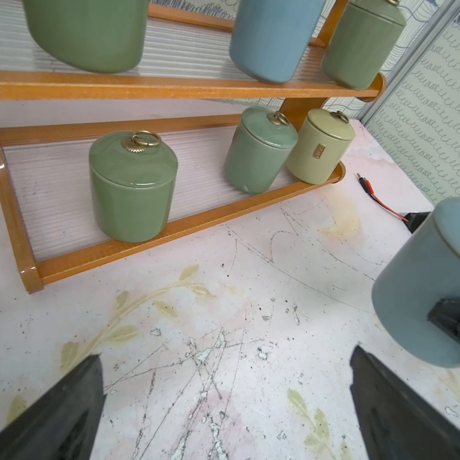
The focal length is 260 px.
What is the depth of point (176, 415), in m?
0.216
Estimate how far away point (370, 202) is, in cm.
51.5
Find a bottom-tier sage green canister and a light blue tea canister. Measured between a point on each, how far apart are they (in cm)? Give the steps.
Bottom-tier sage green canister: pixel (327, 131), depth ≈ 37.3 cm
Light blue tea canister: pixel (273, 24), depth ≈ 22.5 cm
Gap in the image plane ≈ 11.0 cm
Depth gap = 37.3 − 22.5 = 14.8 cm
Total distance = √(gap in the image plane² + depth gap²) = √(11.0² + 14.8²) = 18.4 cm
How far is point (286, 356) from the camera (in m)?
0.278
